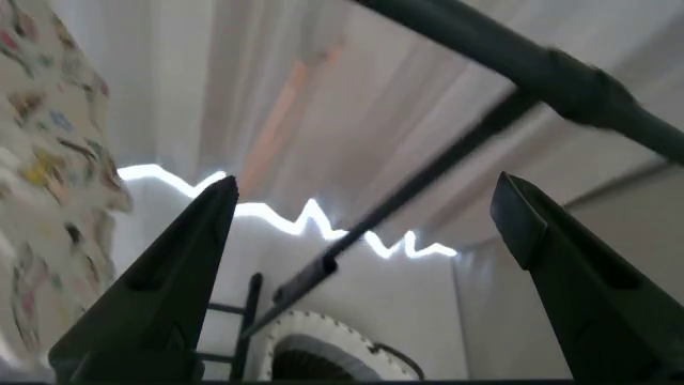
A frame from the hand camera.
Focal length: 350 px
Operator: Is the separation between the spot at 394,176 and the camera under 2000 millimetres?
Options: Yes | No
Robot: Yes
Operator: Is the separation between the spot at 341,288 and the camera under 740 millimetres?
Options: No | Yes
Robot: No
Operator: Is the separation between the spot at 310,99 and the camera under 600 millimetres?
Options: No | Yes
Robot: No
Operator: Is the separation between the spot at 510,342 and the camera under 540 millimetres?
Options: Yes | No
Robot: No
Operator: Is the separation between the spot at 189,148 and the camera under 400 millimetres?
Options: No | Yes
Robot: No
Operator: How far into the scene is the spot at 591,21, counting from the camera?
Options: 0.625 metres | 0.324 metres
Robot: 0.625 metres
